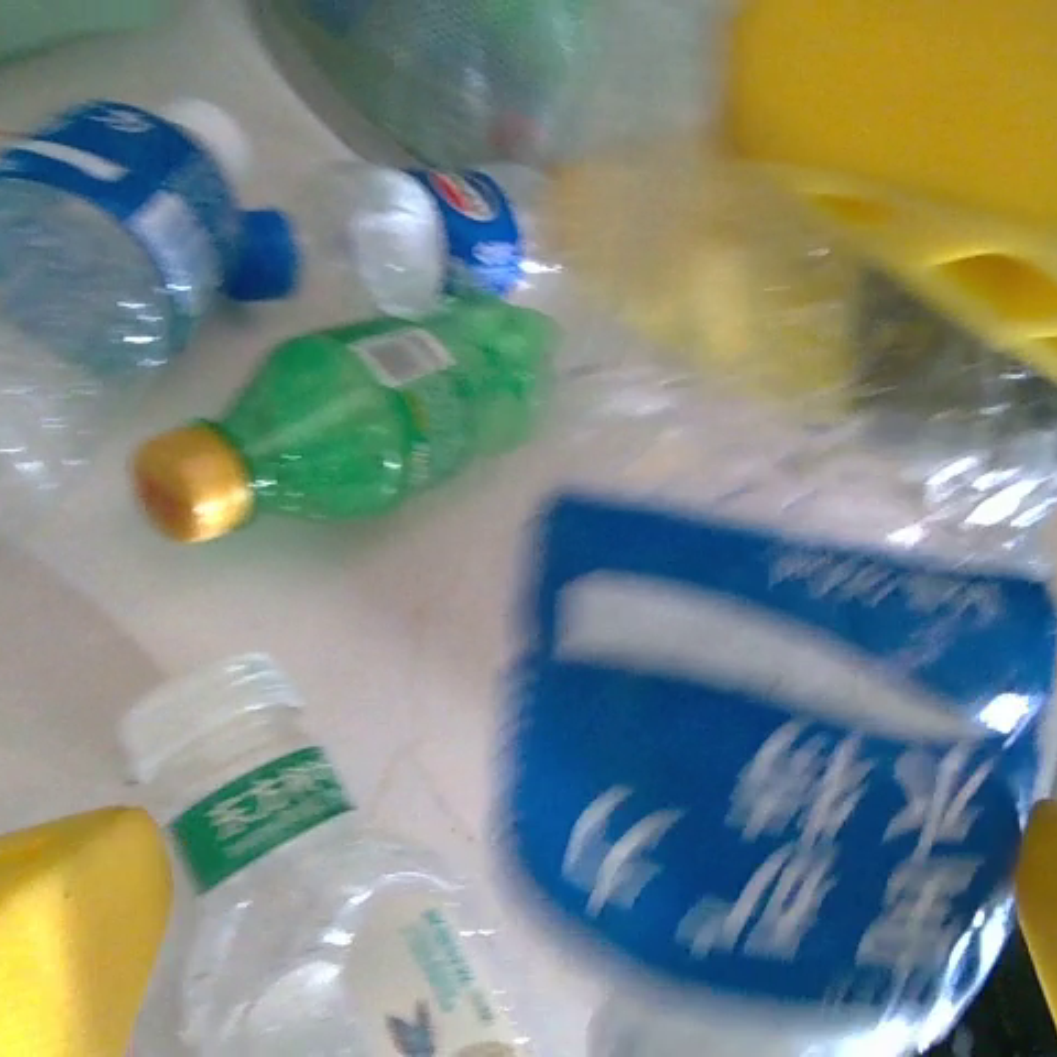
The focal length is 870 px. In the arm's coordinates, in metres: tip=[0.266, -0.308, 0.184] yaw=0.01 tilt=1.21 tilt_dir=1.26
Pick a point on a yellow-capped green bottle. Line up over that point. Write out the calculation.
Yellow-capped green bottle: at (357, 417)
Going straight down, the gripper lands at: (585, 849)
Error right in the picture ≈ 0.003 m
Error up in the picture ≈ 0.149 m
Picture right, in the arm's axes = (cos(yaw), sin(yaw)) = (cos(0.01), sin(0.01)) = (1.000, 0.010)
Picture up, in the arm's axes = (-sin(yaw), cos(yaw)) = (-0.010, 1.000)
Move = error right * picture right + error up * picture up = 0.003 * (1.000, 0.010) + 0.149 * (-0.010, 1.000) = (0.002, 0.149) m
Goal = tip + move = (0.266, -0.308) + (0.002, 0.149) = (0.268, -0.159) m
Length of the move = sqrt(0.002^2 + 0.149^2) = 0.149 m
Lined up before the move (within 0.02 m)? 0.149 >= 0.02, so no
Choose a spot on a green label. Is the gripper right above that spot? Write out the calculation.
Green label: at (285, 798)
Going straight down, the gripper lands at: (585, 849)
Error right in the picture ≈ 0.010 m, ignoring height (the point only appears left of the landing spot because of the viewpoint)
Error up in the picture ≈ 0.043 m
Picture right, in the arm's axes = (cos(yaw), sin(yaw)) = (cos(0.01), sin(0.01)) = (1.000, 0.010)
Picture up, in the arm's axes = (-sin(yaw), cos(yaw)) = (-0.010, 1.000)
Move = error right * picture right + error up * picture up = 0.010 * (1.000, 0.010) + 0.043 * (-0.010, 1.000) = (0.010, 0.043) m
Goal = tip + move = (0.266, -0.308) + (0.010, 0.043) = (0.276, -0.265) m
Length of the move = sqrt(0.010^2 + 0.043^2) = 0.044 m
Lined up (within 0.02 m)? 0.044 >= 0.02, so no
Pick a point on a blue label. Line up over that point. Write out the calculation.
Blue label: at (478, 225)
Going straight down, the gripper lands at: (585, 849)
Error right in the picture ≈ 0.034 m, ignoring height (the point only appears left of the landing spot because of the viewpoint)
Error up in the picture ≈ 0.265 m
Picture right, in the arm's axes = (cos(yaw), sin(yaw)) = (cos(0.01), sin(0.01)) = (1.000, 0.010)
Picture up, in the arm's axes = (-sin(yaw), cos(yaw)) = (-0.010, 1.000)
Move = error right * picture right + error up * picture up = 0.034 * (1.000, 0.010) + 0.265 * (-0.010, 1.000) = (0.031, 0.265) m
Goal = tip + move = (0.266, -0.308) + (0.031, 0.265) = (0.297, -0.043) m
Length of the move = sqrt(0.031^2 + 0.265^2) = 0.267 m
Lined up before the move (within 0.02 m)? 0.267 >= 0.02, so no
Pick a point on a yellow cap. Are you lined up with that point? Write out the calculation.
Yellow cap: at (190, 474)
Going straight down, the gripper lands at: (585, 849)
Error right in the picture ≈ -0.033 m
Error up in the picture ≈ 0.116 m
Picture right, in the arm's axes = (cos(yaw), sin(yaw)) = (cos(0.01), sin(0.01)) = (1.000, 0.010)
Picture up, in the arm's axes = (-sin(yaw), cos(yaw)) = (-0.010, 1.000)
Move = error right * picture right + error up * picture up = -0.033 * (1.000, 0.010) + 0.116 * (-0.010, 1.000) = (-0.034, 0.116) m
Goal = tip + move = (0.266, -0.308) + (-0.034, 0.116) = (0.232, -0.192) m
Length of the move = sqrt((-0.034)^2 + 0.116^2) = 0.121 m
Lined up (within 0.02 m)? 0.121 >= 0.02, so no
